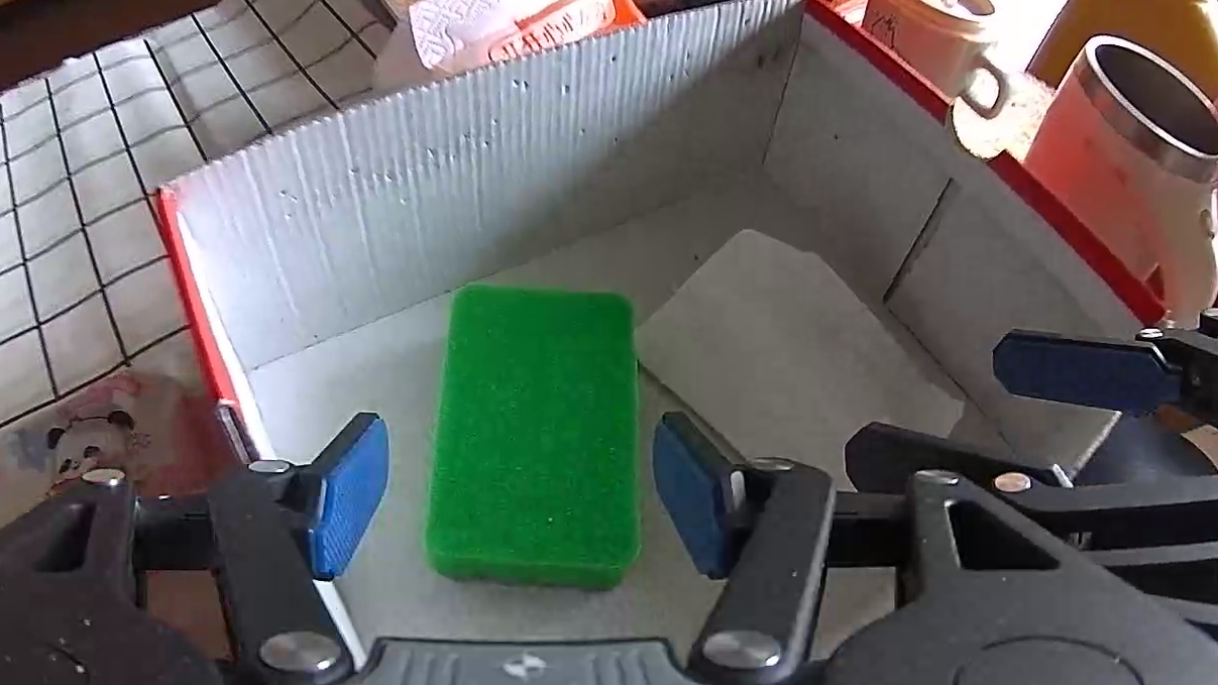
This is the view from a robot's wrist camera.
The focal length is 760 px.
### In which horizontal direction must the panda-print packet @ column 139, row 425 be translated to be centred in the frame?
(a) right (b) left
a

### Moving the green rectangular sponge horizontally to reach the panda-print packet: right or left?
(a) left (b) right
a

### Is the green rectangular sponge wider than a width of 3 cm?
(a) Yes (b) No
a

